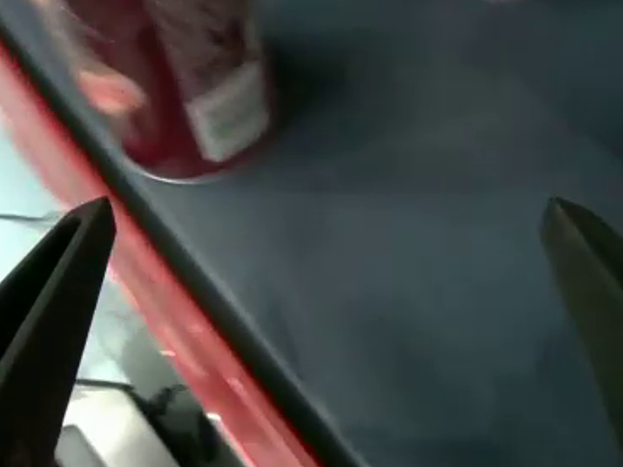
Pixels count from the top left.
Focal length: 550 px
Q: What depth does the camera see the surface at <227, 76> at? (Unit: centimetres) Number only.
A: 14.8
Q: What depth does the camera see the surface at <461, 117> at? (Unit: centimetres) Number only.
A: 18.7
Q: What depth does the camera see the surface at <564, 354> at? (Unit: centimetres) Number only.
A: 15.7
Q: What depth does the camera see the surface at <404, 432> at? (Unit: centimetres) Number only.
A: 14.9
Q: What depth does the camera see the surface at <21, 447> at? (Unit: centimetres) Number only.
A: 7.7
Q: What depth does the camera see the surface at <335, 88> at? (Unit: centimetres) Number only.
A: 19.3
